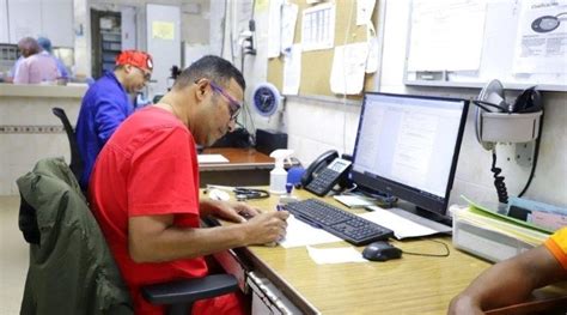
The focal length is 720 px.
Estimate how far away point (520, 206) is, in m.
1.821
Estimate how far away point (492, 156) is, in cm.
202.7
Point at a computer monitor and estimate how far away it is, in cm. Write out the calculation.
Position in the image: (409, 147)
Edges: (401, 95), (420, 207)
Apparent span = sqrt((420 - 401)**2 + (207 - 95)**2) = 114 px
Real span ~ 33.3 cm
Distance from the camera = focal length * real span / apparent span = 720 * 33.3 / 114 = 210.3 cm
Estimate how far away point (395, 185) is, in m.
2.147
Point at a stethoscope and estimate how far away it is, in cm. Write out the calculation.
Position in the image: (241, 192)
Edges: (207, 187), (268, 195)
Apparent span = sqrt((268 - 207)**2 + (195 - 187)**2) = 62 px
Real span ~ 20.8 cm
Distance from the camera = focal length * real span / apparent span = 720 * 20.8 / 62 = 241.5 cm
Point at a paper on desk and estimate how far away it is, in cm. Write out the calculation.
Position in the image: (397, 224)
Edges: (360, 214), (437, 232)
Apparent span = sqrt((437 - 360)**2 + (232 - 214)**2) = 79 px
Real span ~ 22.4 cm
Distance from the camera = focal length * real span / apparent span = 720 * 22.4 / 79 = 204.2 cm
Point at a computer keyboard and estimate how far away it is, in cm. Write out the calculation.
Position in the image: (339, 222)
Edges: (287, 205), (391, 236)
Apparent span = sqrt((391 - 287)**2 + (236 - 205)**2) = 109 px
Real span ~ 30.8 cm
Distance from the camera = focal length * real span / apparent span = 720 * 30.8 / 109 = 203.4 cm
